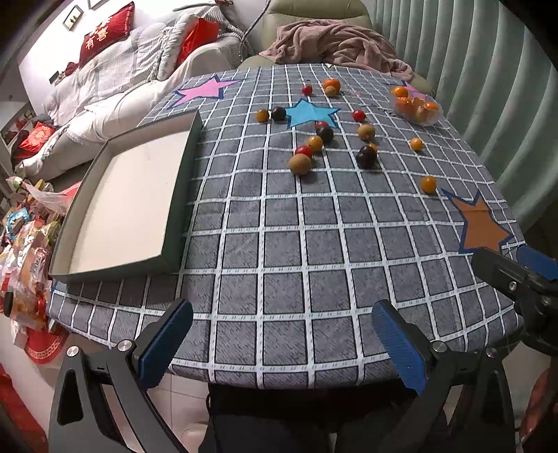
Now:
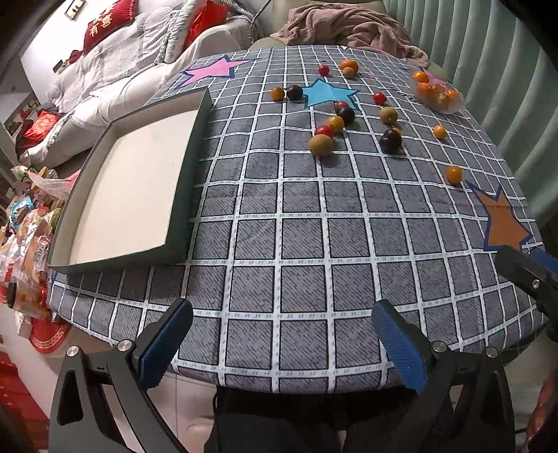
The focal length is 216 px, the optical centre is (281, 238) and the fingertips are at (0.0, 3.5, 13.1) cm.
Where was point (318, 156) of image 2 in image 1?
[297, 175]
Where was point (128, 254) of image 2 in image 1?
[127, 264]
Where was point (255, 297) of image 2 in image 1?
[240, 301]
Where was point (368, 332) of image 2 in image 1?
[344, 331]
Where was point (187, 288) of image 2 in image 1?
[181, 294]
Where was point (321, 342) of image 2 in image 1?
[300, 340]
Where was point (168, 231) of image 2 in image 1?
[164, 243]
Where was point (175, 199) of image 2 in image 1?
[169, 215]
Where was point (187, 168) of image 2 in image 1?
[180, 187]
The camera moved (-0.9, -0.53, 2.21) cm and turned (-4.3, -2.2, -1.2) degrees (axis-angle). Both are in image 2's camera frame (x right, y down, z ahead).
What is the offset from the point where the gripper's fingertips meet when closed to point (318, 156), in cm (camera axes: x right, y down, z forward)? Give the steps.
Same point in image 1: (297, 175)
Lens distortion: small
Without the rotation = (297, 175) rotated by (4.3, 2.2, 1.2) degrees = (307, 157)
Shift in x = 307 - 318 = -11 px
Pixels from centre = 307 - 281 = 26 px
Depth = (focal length * move right - pixels from centre * move ahead) / shift = (216 * (-0.9) - 26 * 2.21) / (-11) = (-194.4 - 57.46) / (-11) = -251.86 / (-11) = 22.9 cm
Right of the camera ~ 4.1 cm
Down from the camera ~ -9.2 cm
Offset = (right, down, depth) - fingertips = (4.1, -9.2, 22.9) - (0.0, 3.5, 13.1) = (4.1, -12.7, 9.8) cm
Is that point where the fingertips would close? no
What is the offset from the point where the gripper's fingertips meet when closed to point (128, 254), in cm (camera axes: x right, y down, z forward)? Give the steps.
Same point in image 1: (127, 264)
Lens distortion: too large to triangulate
Depth ~ 14.2 cm
Right of the camera ~ -12.4 cm
Down from the camera ~ 1.3 cm
Offset = (right, down, depth) - fingertips = (-12.4, 1.3, 14.2) - (0.0, 3.5, 13.1) = (-12.4, -2.2, 1.1) cm
Is that point where the fingertips would close? no
